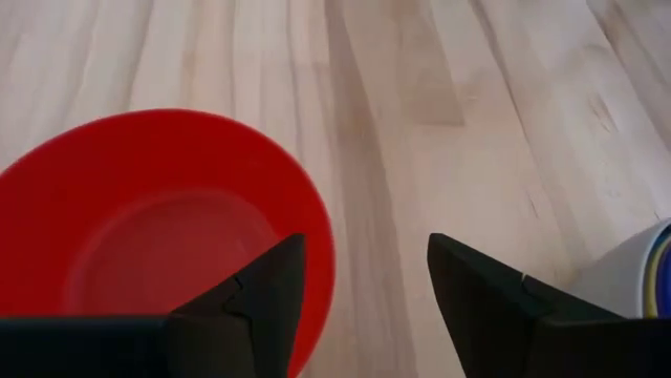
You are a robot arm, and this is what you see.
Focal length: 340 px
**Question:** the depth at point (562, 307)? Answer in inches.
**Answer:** Approx. 2.4 in

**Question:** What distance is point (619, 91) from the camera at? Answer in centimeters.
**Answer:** Approx. 28.6 cm

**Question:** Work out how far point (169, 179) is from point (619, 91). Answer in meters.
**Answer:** Approx. 0.351 m

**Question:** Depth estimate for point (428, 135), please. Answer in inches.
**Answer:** Approx. 8.5 in

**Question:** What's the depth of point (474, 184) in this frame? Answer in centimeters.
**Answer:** Approx. 20.7 cm

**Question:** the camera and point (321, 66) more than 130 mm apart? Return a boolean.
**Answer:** True

